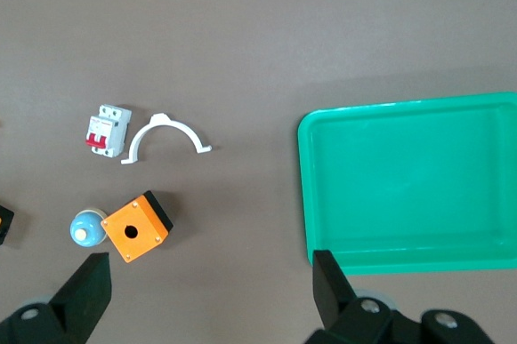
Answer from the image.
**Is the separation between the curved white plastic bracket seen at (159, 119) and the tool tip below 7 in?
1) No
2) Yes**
1)

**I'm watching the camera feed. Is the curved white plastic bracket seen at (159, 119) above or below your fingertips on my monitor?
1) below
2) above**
2)

